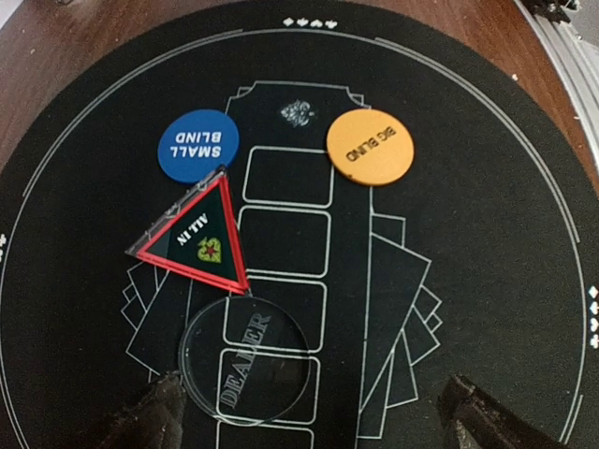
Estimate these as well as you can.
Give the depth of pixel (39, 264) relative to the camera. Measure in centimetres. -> 14.6
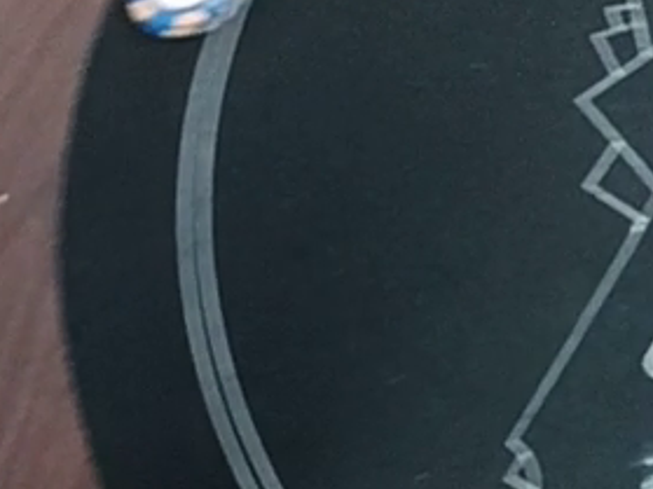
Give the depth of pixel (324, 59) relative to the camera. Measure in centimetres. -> 23.7
